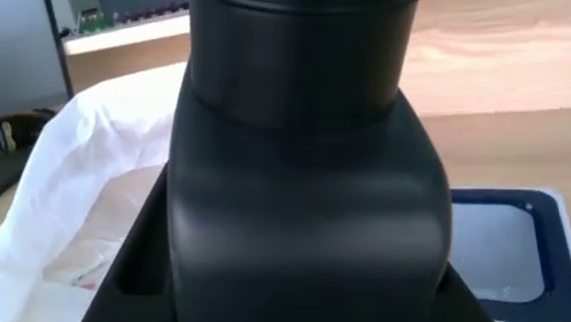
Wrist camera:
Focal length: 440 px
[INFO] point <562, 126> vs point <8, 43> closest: point <562, 126>
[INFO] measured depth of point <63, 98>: 23.7 inches
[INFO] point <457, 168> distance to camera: 17.4 inches
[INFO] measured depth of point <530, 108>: 20.6 inches
